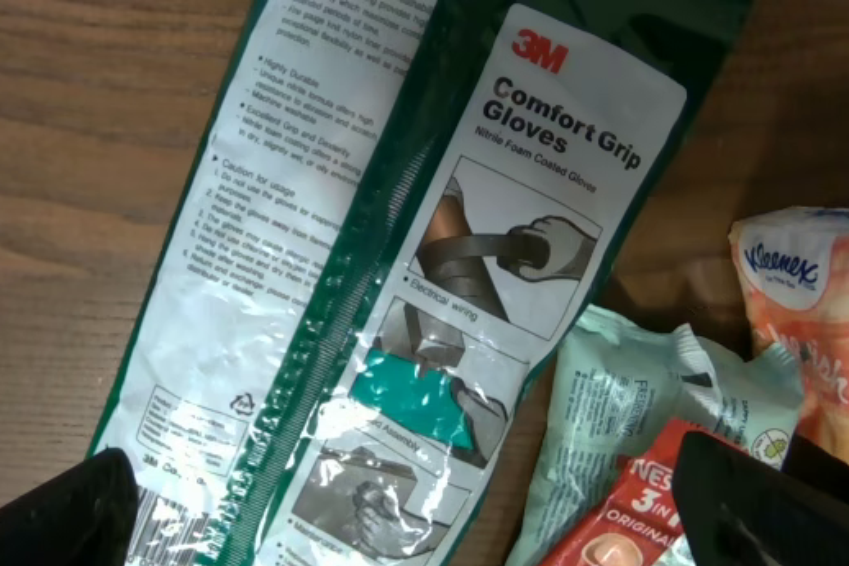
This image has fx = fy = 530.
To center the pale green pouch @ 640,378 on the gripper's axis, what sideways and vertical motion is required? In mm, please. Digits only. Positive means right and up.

77, -22

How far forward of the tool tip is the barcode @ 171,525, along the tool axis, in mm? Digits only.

64

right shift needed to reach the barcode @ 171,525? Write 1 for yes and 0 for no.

0

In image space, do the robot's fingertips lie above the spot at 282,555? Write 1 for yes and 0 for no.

1

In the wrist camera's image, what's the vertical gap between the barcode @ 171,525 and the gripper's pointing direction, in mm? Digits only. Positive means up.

-82

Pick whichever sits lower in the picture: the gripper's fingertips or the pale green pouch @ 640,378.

the gripper's fingertips

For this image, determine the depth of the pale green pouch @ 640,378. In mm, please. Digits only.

167

